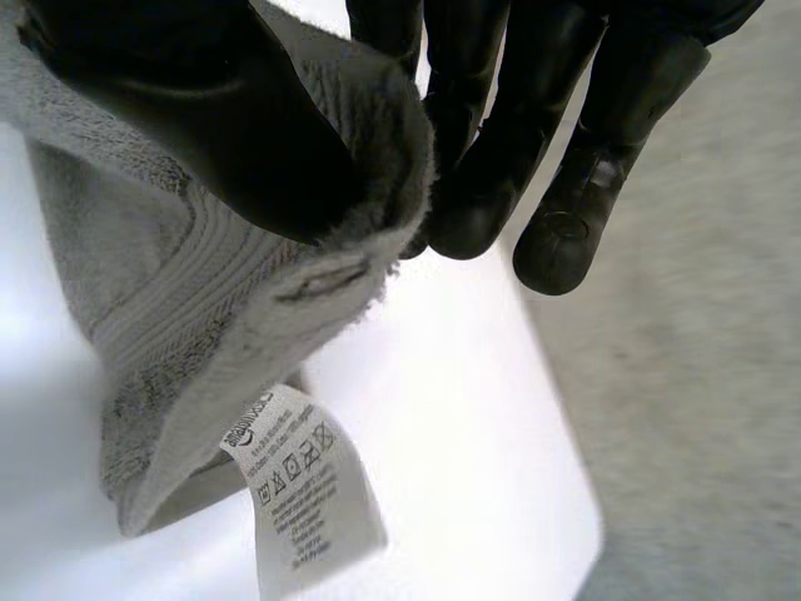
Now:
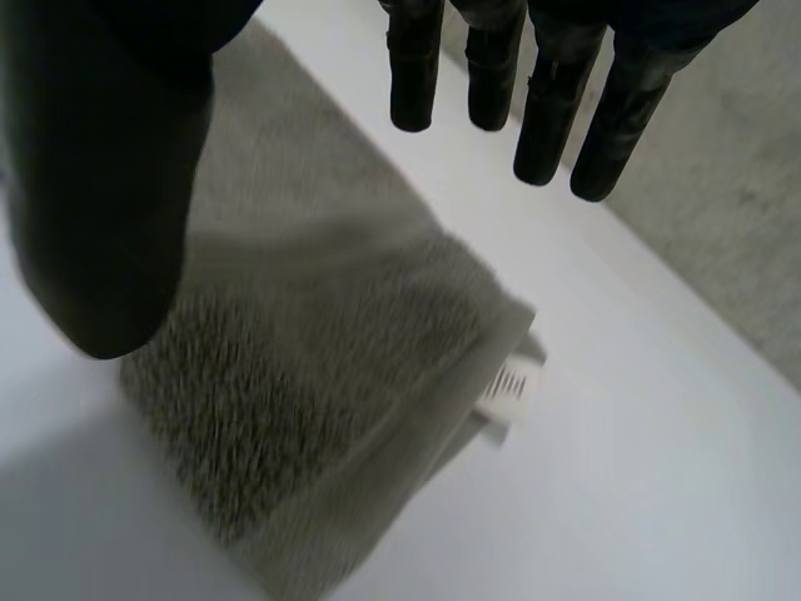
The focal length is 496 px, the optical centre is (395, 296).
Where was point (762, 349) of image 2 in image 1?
[588, 467]
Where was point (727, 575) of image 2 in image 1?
out of view
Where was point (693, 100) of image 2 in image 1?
[615, 266]
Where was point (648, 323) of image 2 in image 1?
[481, 427]
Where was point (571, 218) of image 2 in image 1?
[475, 322]
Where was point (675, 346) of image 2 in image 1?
[493, 450]
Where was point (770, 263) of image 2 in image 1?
[617, 410]
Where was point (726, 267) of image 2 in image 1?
[588, 398]
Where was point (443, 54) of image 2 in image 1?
hidden
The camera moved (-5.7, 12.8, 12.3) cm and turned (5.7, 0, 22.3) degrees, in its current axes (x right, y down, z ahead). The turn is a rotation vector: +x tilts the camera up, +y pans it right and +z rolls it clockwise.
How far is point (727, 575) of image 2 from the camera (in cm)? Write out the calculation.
In image 1: out of view, so can't triangulate
Estimated depth: about 23.6 cm
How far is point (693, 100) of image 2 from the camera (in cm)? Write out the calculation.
In image 1: (615, 266)
Lens distortion: small
Corrected for the turn = (615, 266) rotated by (-5.7, 0, -22.3) degrees = (595, 234)
Parallax in y = 234 - 100 = 134 px
Pixels from centre = 234 - 296 = -62 px
Depth = (focal length * move down - pixels from centre * move ahead) / parallax = (496 * 12.8 - (-62) * 12.3) / 134 = (6348.8 - (-762.6)) / 134 = 7111.4 / 134 = 53.1 cm
